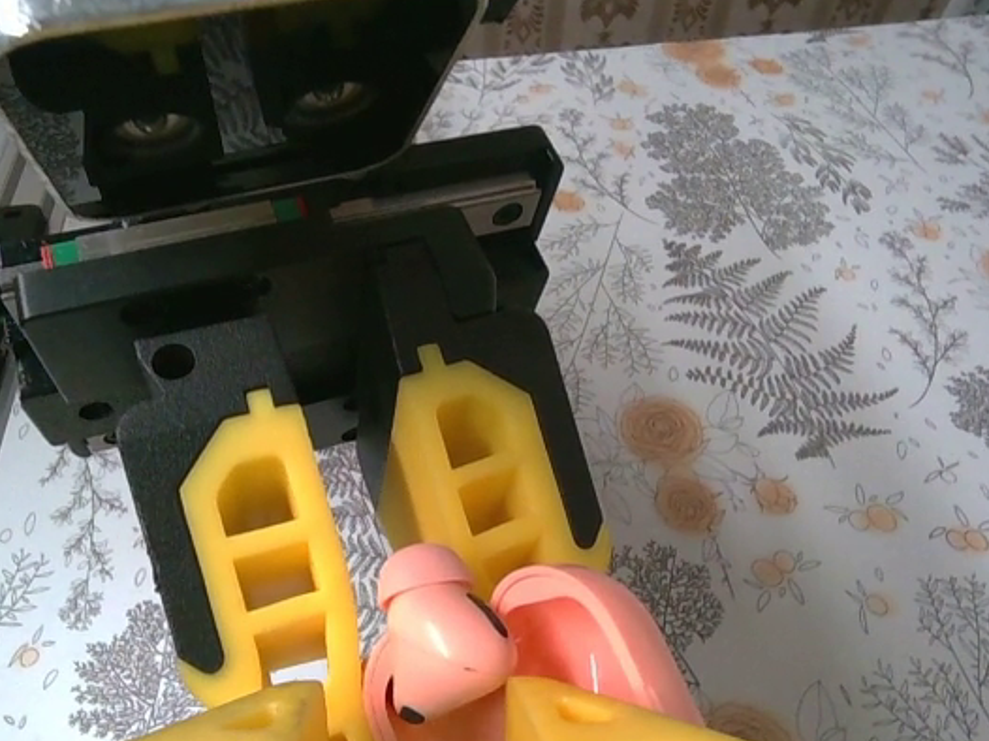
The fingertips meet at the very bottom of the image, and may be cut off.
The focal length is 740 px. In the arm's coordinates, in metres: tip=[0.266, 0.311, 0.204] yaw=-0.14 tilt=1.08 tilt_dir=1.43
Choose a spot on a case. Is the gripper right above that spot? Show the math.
Case: pixel (602, 632)
Where the gripper would land: (417, 713)
Gap right in the picture ≈ 0.025 m
Gap up in the picture ≈ 0.010 m
Picture right, in the arm's axes = (cos(yaw), sin(yaw)) = (cos(-0.14), sin(-0.14)) = (0.990, -0.140)
Picture up, in the arm's axes = (-sin(yaw), cos(yaw)) = (0.140, 0.990)
Move = gap right × picture right + gap up × picture up = 0.025 × (0.990, -0.140) + 0.010 × (0.140, 0.990) = (0.026, 0.006) m
Goal = tip + move = (0.266, 0.311) + (0.026, 0.006) = (0.292, 0.317) m
Length of the move = √(0.026² + 0.006²) = 0.027 m
Lined up (within 0.02 m)? 0.027 ≥ 0.02, so no
